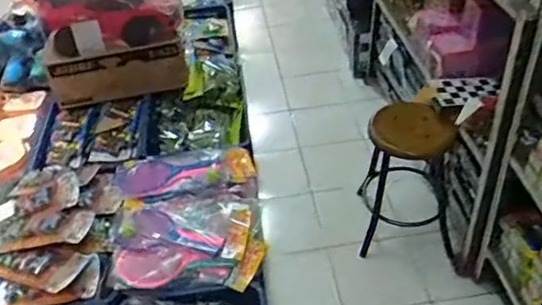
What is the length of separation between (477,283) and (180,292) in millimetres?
941

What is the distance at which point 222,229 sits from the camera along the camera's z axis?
64.23 inches

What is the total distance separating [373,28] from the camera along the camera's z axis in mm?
2488

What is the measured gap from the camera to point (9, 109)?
2.284m

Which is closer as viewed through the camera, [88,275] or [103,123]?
[88,275]

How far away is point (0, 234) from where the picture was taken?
1692mm

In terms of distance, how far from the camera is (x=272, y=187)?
2.797 meters

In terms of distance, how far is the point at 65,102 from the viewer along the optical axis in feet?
7.603

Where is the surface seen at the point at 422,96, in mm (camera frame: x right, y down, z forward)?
(509, -188, 1853)

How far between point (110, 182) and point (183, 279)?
1.703 feet

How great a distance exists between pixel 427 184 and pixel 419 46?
0.519m

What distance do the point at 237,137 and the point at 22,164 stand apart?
834 millimetres

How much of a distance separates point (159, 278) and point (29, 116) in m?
1.094

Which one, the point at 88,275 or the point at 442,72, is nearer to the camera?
the point at 88,275

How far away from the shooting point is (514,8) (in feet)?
4.509

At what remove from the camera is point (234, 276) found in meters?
1.564

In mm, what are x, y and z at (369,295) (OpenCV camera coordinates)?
(332, 479, 1852)

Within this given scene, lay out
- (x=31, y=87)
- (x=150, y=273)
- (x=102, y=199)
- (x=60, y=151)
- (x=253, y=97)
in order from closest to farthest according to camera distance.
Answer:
(x=150, y=273) < (x=102, y=199) < (x=60, y=151) < (x=31, y=87) < (x=253, y=97)

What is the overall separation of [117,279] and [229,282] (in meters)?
0.322

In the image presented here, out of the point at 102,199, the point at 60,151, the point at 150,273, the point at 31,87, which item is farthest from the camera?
the point at 31,87

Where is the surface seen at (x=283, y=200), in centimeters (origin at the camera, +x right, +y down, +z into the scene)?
(4.8, 18.6, 212.9)

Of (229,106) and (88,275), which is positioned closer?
(88,275)

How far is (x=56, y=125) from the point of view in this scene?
226.2cm
